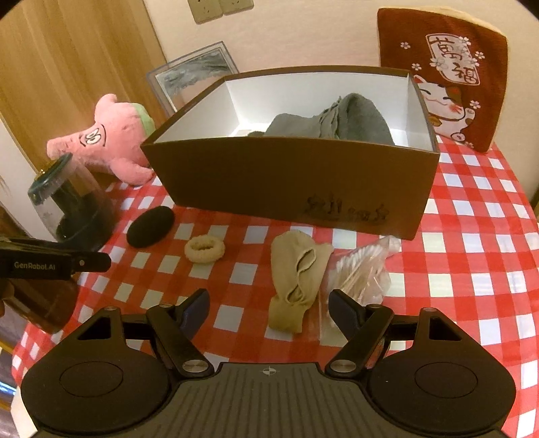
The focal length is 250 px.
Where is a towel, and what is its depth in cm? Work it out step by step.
Pixel: (298, 260)
Edges: (271, 274), (318, 291)
Size in the image = √((318 - 271)² + (291 - 274)²) = 50 px
True size ≈ 5.0 cm
Depth = focal length × true size / size in the image = 250 × 5.0 / 50 = 25.0 cm
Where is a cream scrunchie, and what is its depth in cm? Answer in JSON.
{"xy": [204, 248], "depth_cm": 30.8}
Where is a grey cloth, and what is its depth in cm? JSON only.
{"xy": [352, 117], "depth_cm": 29.9}
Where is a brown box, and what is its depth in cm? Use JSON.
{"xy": [367, 187], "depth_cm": 21.7}
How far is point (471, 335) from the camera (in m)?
0.167
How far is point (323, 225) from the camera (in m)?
0.288
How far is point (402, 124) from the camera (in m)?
0.363
